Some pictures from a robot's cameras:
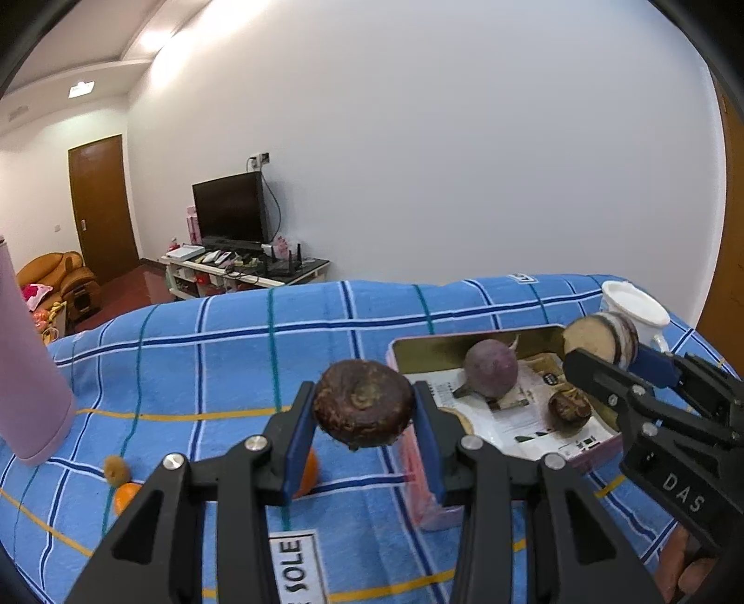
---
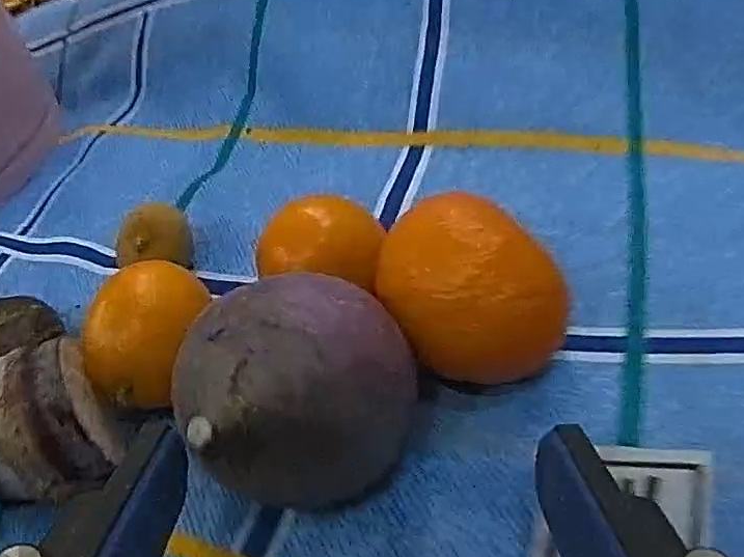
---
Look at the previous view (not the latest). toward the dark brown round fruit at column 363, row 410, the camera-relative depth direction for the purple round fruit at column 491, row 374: closer
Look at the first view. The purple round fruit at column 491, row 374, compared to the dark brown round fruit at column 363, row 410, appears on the right side in the image.
